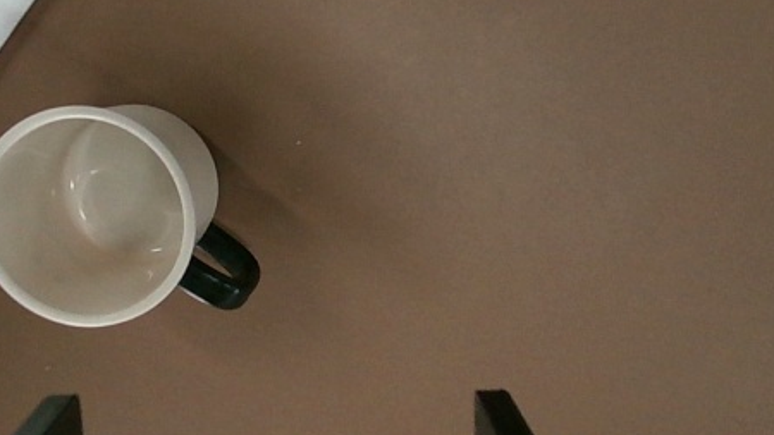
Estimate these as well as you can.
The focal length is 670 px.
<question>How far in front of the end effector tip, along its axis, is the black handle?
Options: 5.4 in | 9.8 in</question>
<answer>5.4 in</answer>
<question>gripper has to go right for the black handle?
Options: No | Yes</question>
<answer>No</answer>
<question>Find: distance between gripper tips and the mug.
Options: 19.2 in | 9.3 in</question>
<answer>9.3 in</answer>
